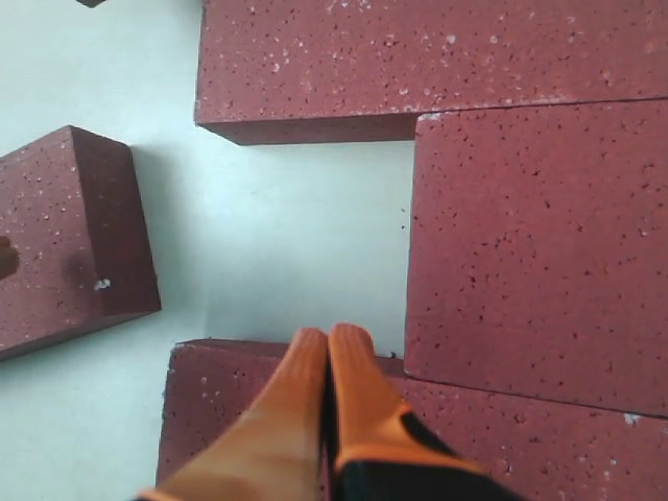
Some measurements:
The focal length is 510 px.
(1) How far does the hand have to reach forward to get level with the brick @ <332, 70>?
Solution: 173 mm
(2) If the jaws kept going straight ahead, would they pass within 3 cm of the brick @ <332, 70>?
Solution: No
